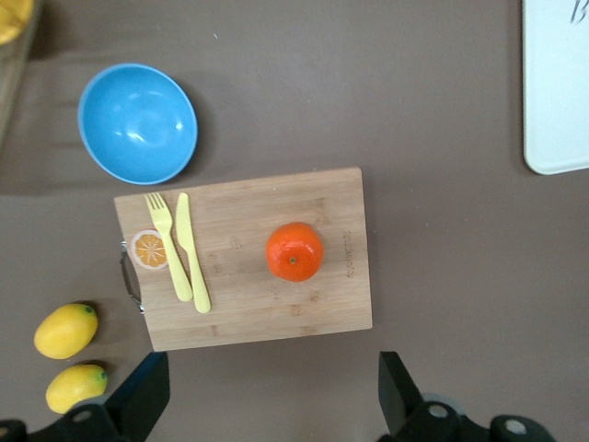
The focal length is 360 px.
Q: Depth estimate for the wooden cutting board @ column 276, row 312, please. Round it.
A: roughly 20 in
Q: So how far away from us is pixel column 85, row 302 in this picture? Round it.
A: roughly 21 in
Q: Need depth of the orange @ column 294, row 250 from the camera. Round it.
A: roughly 17 in
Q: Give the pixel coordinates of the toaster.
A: not found
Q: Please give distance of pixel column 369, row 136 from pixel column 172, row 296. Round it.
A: roughly 14 in
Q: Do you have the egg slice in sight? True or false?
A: false
